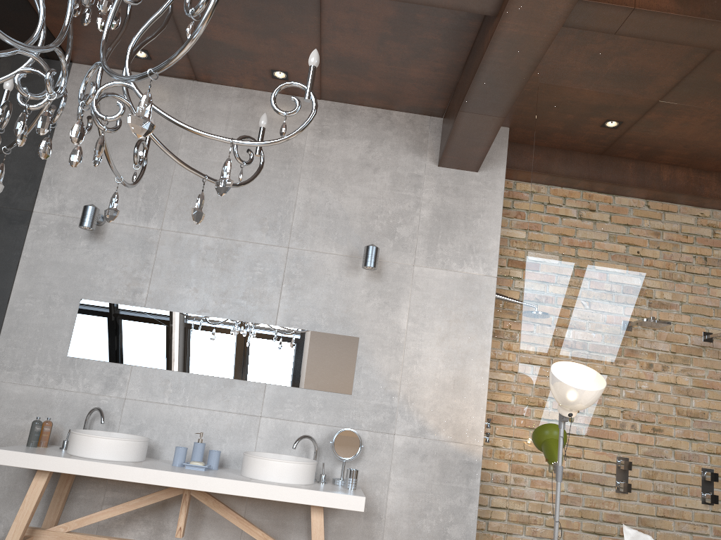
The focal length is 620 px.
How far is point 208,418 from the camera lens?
13.0ft

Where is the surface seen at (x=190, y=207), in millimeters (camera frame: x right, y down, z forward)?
(-1164, -426, 4273)

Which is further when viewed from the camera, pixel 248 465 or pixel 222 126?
pixel 222 126

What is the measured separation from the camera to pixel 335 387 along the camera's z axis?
13.3ft

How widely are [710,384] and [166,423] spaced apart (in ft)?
10.7

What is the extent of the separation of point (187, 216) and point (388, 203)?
1381mm

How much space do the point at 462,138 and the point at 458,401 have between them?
67.9 inches

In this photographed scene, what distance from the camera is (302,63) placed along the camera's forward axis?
13.4ft

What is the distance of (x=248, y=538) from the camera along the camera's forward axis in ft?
12.5

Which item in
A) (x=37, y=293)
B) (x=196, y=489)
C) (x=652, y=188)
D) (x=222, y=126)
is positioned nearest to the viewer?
(x=196, y=489)

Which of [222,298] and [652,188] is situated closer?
[652,188]

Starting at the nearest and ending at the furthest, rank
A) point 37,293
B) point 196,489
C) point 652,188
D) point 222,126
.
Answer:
point 196,489 → point 652,188 → point 37,293 → point 222,126

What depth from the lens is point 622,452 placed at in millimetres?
3451

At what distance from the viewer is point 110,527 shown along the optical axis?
3.79 m

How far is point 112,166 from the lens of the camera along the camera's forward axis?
234cm

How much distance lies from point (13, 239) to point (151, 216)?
0.85 meters

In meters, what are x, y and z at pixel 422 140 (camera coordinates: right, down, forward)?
(0.44, -0.93, 4.49)

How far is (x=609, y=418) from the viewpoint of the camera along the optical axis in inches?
137

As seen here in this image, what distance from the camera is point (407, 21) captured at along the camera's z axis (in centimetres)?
351

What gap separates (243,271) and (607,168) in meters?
2.41

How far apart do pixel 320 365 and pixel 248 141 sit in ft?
7.76

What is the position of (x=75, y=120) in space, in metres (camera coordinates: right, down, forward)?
(-1.99, -1.05, 4.36)

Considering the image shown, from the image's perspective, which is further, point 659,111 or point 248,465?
point 659,111
